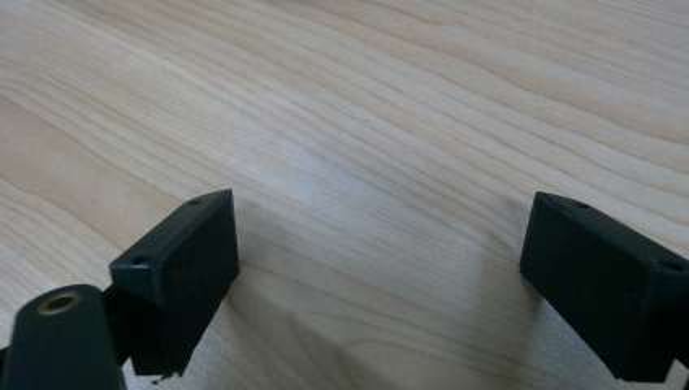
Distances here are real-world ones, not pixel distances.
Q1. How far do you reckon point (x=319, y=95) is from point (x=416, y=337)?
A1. 88 mm

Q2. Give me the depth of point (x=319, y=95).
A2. 130 mm

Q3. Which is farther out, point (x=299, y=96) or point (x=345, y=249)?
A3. point (x=299, y=96)

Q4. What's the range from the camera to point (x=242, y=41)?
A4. 144 mm

